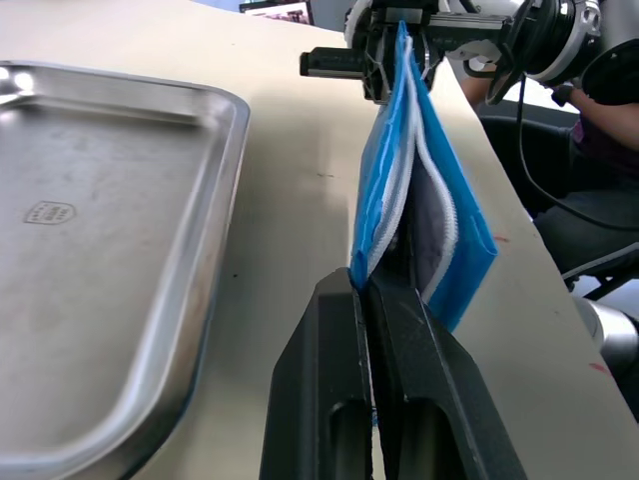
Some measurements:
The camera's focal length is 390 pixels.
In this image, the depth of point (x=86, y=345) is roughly 16.9 cm.
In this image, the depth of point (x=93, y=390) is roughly 15.4 cm.
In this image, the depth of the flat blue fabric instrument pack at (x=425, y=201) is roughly 9.9 cm.
